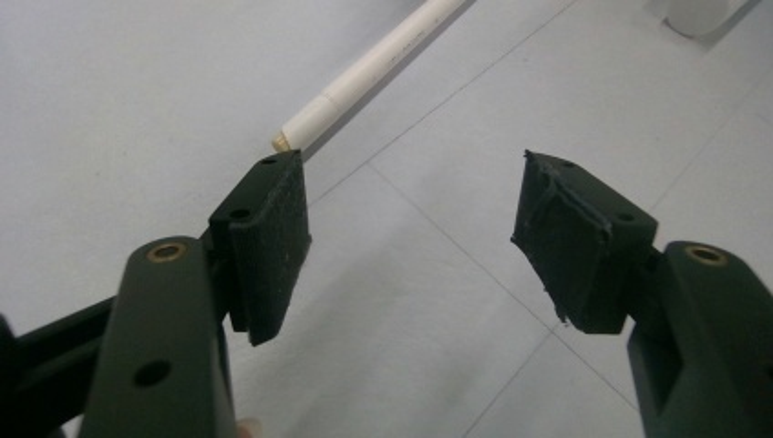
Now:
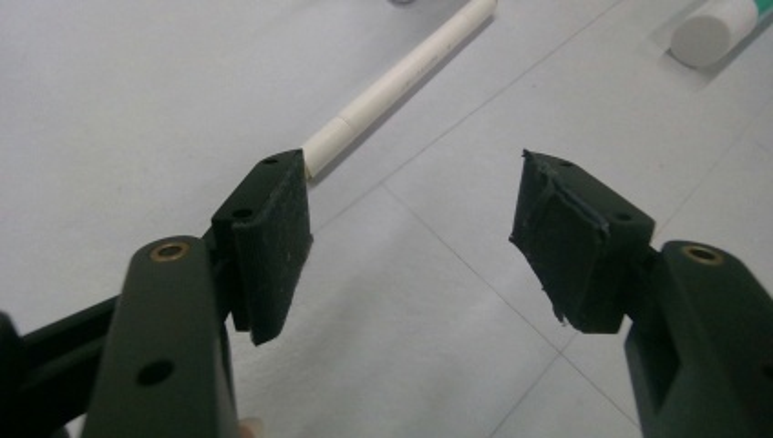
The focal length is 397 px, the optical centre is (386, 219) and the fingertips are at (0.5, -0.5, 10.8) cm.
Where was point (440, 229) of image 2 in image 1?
[428, 208]
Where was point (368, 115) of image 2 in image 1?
[353, 93]
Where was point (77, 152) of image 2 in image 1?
[54, 137]
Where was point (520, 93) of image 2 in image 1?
[511, 68]
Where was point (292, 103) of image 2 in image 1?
[275, 82]
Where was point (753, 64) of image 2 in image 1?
[753, 32]
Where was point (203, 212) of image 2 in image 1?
[184, 196]
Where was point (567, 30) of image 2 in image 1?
[560, 1]
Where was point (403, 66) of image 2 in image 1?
[389, 42]
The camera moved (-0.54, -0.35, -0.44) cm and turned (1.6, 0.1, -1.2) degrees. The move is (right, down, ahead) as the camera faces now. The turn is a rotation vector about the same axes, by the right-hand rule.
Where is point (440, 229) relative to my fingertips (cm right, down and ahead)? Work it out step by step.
Match in image 1: (428, 208)
Lens distortion: small
With the camera's turn undone = (428, 208) rotated by (-1.6, -0.1, 1.2) degrees = (427, 220)
Disparity in x = 427 − 440 = -13 px
Pixels from centre = 427 − 386 = 41 px
Depth = (focal length × move right − pixels from centre × move ahead) ÷ disparity = (397 × (-0.54) − 41 × (-0.44)) ÷ (-13) = (-214.38 − (-18.04)) ÷ (-13) = -196.34 ÷ (-13) = 15.1 cm
Right of the camera = (x − centre x) × depth ÷ focal length = (440 − 386) × 15.1 ÷ 397 = 2.1 cm
Down from the camera = (y − centre y) × depth ÷ focal length = (229 − 219) × 15.1 ÷ 397 = 0.4 cm
Offset = (right, down, depth) − fingertips = (2.1, 0.4, 15.1) − (0.5, -0.5, 10.8) = (1.6, 0.9, 4.3) cm
Would the fingertips close on that exact spot? no
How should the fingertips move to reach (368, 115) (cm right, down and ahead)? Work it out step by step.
Match in image 1: (353, 93)
Lens distortion: small
With the camera's turn undone = (353, 93) rotated by (-1.6, -0.1, 1.2) degrees = (355, 104)
Disparity in x = 355 − 368 = -13 px
Pixels from centre = 355 − 386 = -31 px
Depth = (focal length × move right − pixels from centre × move ahead) ÷ disparity = (397 × (-0.54) − (-31) × (-0.44)) ÷ (-13) = (-214.38 − 13.64) ÷ (-13) = -228.02 ÷ (-13) = 17.5 cm
Right of the camera = (x − centre x) × depth ÷ focal length = (368 − 386) × 17.5 ÷ 397 = -0.8 cm
Down from the camera = (y − centre y) × depth ÷ focal length = (115 − 219) × 17.5 ÷ 397 = -4.6 cm
Offset = (right, down, depth) − fingertips = (-0.8, -4.6, 17.5) − (0.5, -0.5, 10.8) = (-1.3, -4.1, 6.7) cm
Would the fingertips close on that exact spot? no
